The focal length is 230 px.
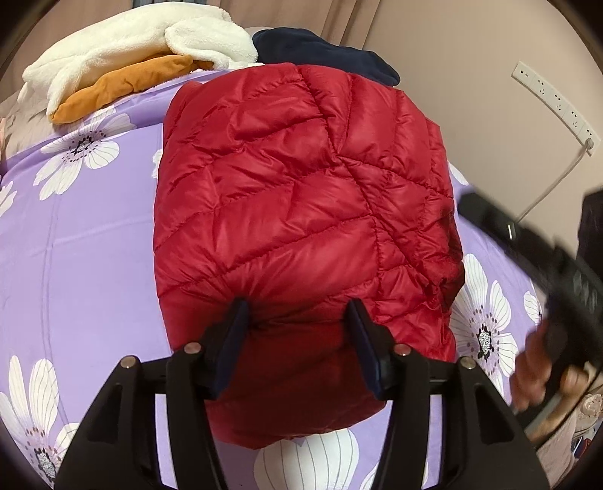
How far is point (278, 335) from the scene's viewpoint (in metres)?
0.105

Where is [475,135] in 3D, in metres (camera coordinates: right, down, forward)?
(0.696, -0.450, 0.656)

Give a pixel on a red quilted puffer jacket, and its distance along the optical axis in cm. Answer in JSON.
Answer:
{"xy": [302, 189], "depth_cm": 10.9}

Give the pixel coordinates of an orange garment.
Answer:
[121,87]

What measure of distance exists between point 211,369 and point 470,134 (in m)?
1.063

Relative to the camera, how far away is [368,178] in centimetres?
11.2

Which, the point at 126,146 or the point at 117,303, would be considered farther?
the point at 126,146

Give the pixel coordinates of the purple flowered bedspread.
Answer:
(75, 245)

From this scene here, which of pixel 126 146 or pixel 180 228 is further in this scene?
pixel 126 146

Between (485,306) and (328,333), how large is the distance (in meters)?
0.300

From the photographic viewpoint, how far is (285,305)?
106 millimetres

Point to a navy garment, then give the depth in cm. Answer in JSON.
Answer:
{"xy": [324, 53], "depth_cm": 35.9}

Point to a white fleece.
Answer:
(143, 42)

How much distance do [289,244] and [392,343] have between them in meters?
0.061

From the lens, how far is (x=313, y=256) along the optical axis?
10.4cm

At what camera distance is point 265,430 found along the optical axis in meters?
0.094

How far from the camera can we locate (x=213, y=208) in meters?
0.109

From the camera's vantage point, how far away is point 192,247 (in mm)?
105

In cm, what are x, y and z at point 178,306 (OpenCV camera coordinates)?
(-6.6, 3.2, 10.8)

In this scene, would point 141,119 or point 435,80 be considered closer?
point 141,119

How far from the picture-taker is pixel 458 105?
67.1 centimetres

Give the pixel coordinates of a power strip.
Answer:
[554,102]

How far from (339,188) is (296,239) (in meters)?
0.033
